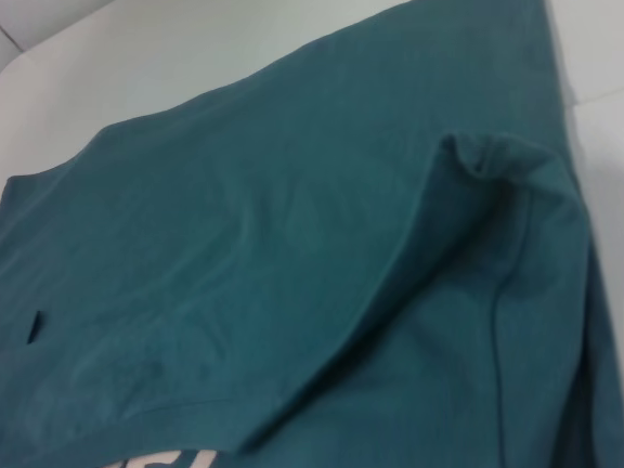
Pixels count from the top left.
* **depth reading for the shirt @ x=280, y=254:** 372 millimetres.
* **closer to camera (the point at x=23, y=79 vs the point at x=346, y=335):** The point at x=346, y=335.
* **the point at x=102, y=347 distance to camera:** 399 millimetres.
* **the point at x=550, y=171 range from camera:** 302 millimetres.
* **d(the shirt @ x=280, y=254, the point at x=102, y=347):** 126 millimetres.
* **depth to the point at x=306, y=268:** 350 millimetres.
